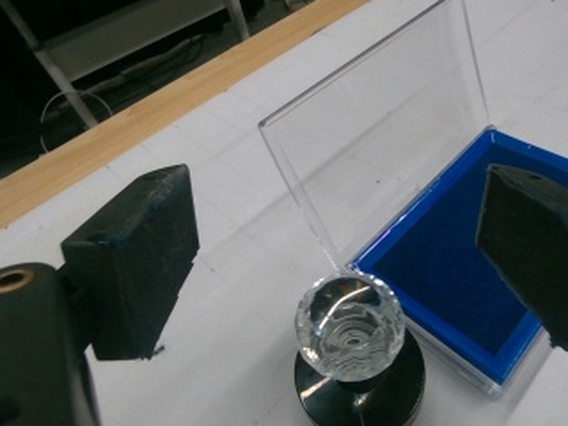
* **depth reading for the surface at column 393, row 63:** 7.3 inches.
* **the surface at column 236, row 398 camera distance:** 7.0 inches.
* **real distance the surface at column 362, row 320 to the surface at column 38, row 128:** 66.7 inches.
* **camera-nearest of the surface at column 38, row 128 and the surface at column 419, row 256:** The surface at column 419, row 256.
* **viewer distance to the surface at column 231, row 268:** 8.8 inches.
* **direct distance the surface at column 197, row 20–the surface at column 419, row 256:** 70.4 inches.
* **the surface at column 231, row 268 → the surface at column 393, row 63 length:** 5.5 inches.
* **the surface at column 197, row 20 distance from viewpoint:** 66.7 inches.
